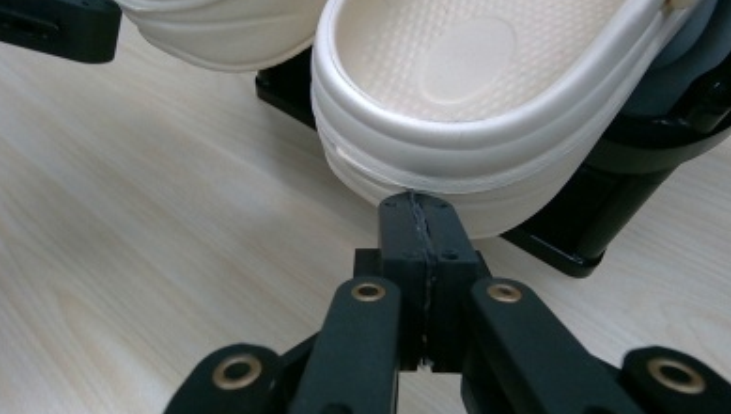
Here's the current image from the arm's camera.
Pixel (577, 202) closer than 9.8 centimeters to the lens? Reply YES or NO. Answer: NO.
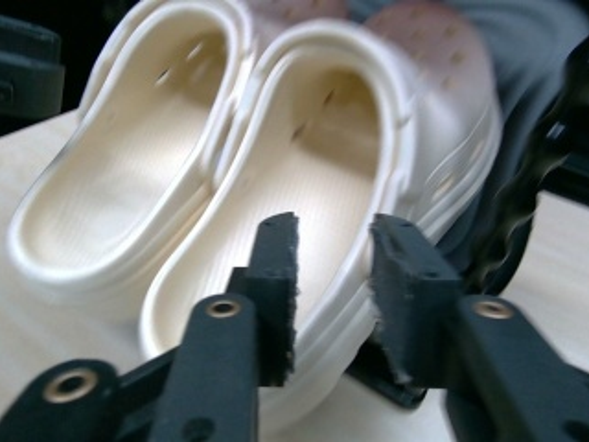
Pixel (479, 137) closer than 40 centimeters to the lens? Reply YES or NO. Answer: YES.
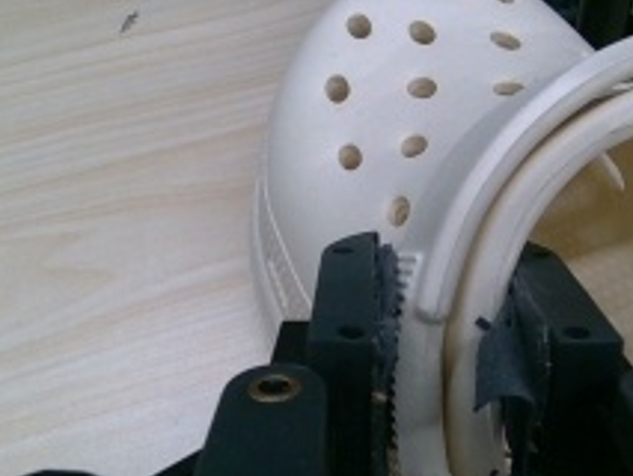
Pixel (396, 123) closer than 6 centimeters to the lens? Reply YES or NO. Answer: NO.
